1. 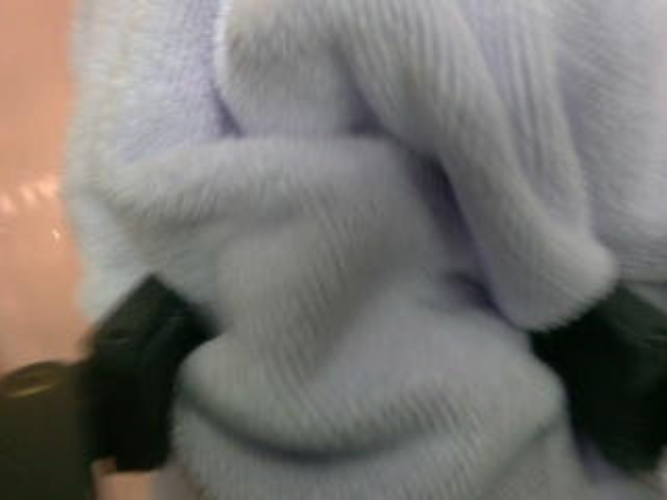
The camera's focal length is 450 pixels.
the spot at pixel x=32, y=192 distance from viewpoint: 112 mm.
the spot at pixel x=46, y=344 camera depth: 115 mm.
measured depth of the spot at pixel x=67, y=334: 116 mm.
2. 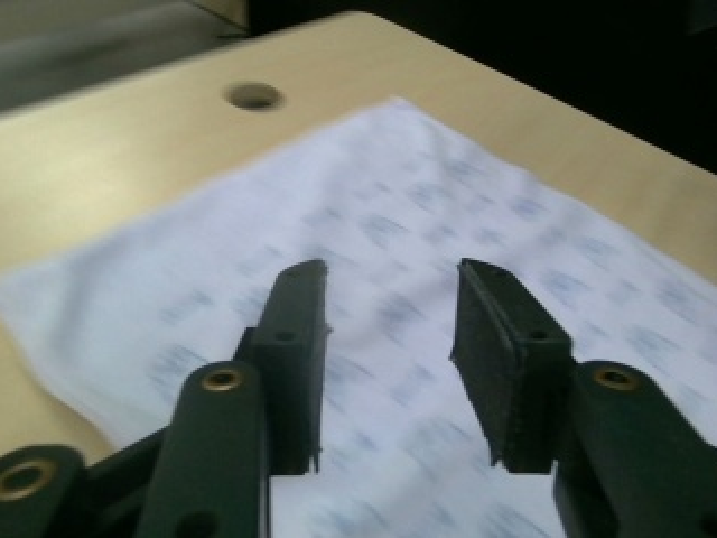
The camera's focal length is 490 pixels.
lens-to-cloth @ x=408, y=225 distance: 335 mm.
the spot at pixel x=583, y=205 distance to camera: 383 mm.
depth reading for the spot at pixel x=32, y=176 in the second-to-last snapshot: 112 mm.
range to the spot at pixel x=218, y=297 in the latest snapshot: 271 mm.
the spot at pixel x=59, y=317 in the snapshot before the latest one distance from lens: 115 mm.
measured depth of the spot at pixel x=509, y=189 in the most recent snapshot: 381 mm.
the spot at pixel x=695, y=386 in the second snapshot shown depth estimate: 281 mm.
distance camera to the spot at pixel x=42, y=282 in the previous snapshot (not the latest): 114 mm.
